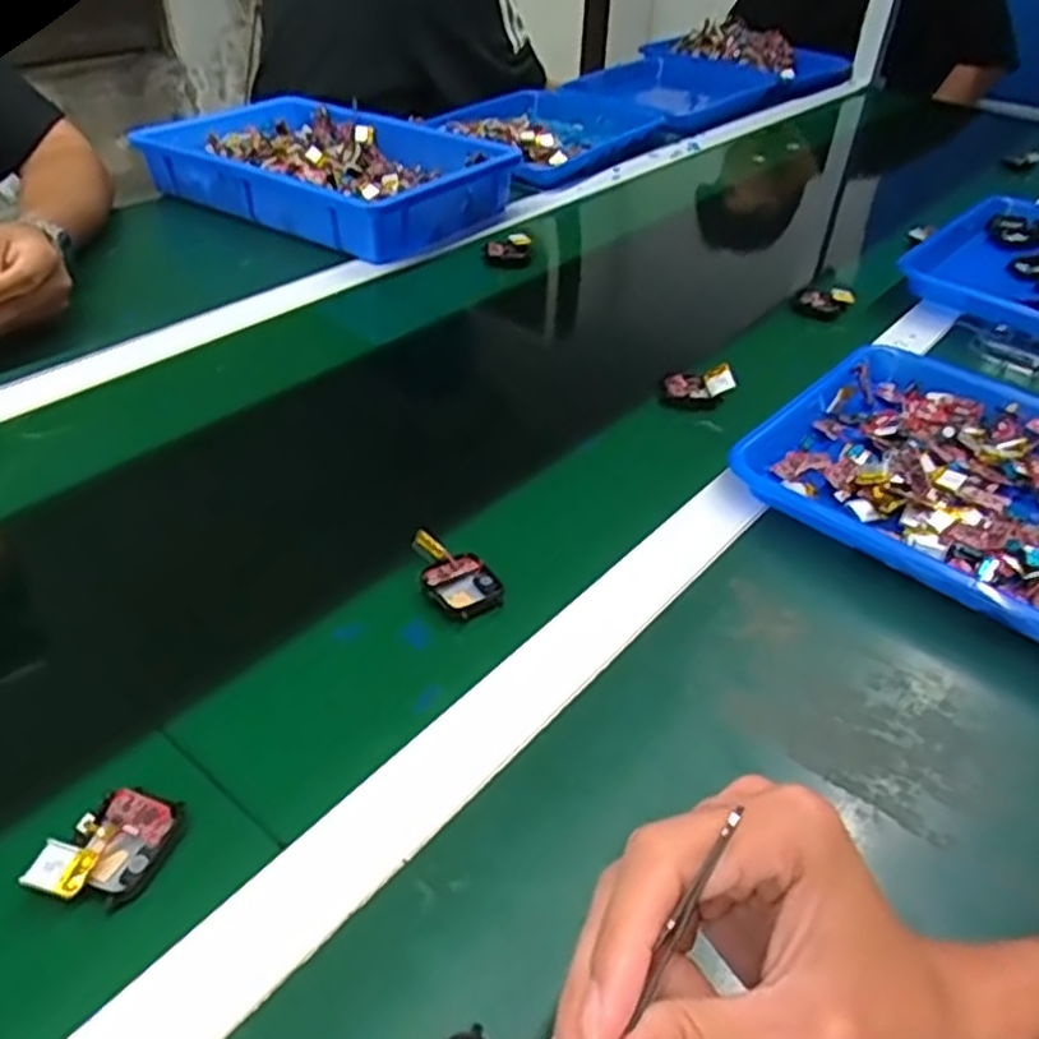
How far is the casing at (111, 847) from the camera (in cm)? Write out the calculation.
Edges: (18, 882), (182, 806)
Real span ≈ 7.4 cm
Span in the image = √((182 − 18)² + (882 − 806)²) = 181 px
Focal length ≈ 850 px
Distance = focal length × real span ÷ span in the image = 850 × 7.4 ÷ 181 = 34.8 cm
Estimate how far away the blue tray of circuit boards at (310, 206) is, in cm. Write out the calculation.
Edges: (138, 129), (494, 219)
Real span ≈ 41.3 cm
Span in the image = √((494 − 138)² + (219 − 129)²) = 367 px
Distance = focal length × real span ÷ span in the image = 850 × 41.3 ÷ 367 = 95.7 cm
